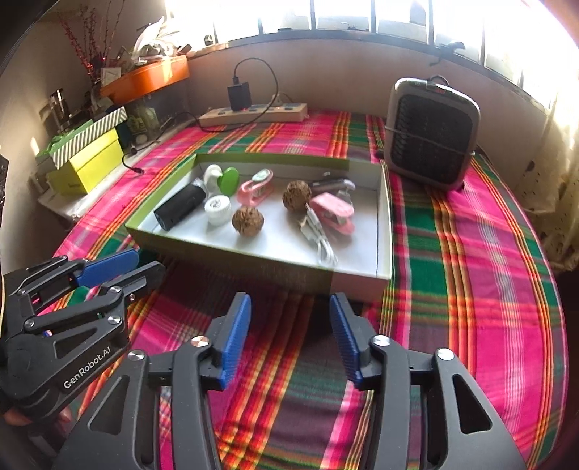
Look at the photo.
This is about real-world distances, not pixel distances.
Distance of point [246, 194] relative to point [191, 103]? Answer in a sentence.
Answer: My estimate is 55.8 centimetres.
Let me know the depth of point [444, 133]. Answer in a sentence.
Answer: It's about 18.4 centimetres away.
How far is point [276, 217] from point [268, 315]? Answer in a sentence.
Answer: The distance is about 10.1 centimetres.
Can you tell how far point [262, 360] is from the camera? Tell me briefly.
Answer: 13.4 centimetres, roughly.
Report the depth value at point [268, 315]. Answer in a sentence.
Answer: It's about 15.7 centimetres away.
